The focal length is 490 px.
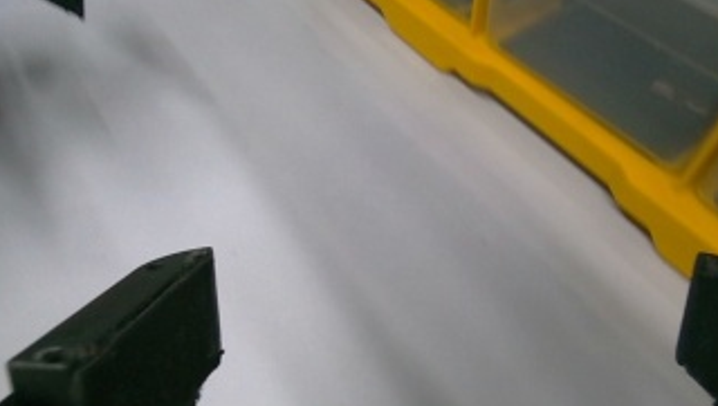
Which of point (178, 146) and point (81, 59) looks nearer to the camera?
point (178, 146)

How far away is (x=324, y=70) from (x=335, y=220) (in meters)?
0.102

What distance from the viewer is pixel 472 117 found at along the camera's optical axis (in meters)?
0.245

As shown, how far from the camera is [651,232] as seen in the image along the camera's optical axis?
18.6cm

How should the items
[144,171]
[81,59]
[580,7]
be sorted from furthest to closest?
[81,59]
[144,171]
[580,7]

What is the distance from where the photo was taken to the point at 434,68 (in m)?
0.269

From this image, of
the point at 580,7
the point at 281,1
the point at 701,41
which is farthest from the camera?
the point at 281,1

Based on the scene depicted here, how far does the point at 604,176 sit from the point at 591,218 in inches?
0.74

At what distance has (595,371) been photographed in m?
0.164

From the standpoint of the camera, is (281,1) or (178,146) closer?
(178,146)

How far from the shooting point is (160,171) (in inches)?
9.42

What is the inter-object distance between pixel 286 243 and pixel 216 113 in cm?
9.2

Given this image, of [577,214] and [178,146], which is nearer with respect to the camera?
[577,214]

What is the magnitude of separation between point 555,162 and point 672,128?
0.185ft

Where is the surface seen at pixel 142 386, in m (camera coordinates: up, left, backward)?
(-0.025, 0.030, -0.068)

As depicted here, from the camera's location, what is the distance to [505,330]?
0.177 meters

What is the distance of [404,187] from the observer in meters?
0.221

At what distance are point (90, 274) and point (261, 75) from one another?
0.440 feet

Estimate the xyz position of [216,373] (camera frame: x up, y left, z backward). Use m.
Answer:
(-0.062, 0.051, -0.177)

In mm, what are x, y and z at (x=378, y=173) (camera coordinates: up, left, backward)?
(13, -9, -228)

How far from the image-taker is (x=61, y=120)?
0.876 feet

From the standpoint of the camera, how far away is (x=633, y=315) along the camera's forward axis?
17.5 centimetres

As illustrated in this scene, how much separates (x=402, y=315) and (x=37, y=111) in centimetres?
22.5
